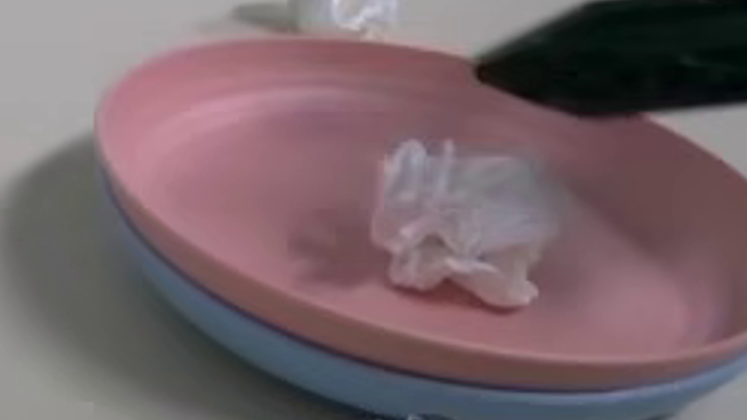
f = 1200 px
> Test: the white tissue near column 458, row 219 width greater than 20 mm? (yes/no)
Yes.
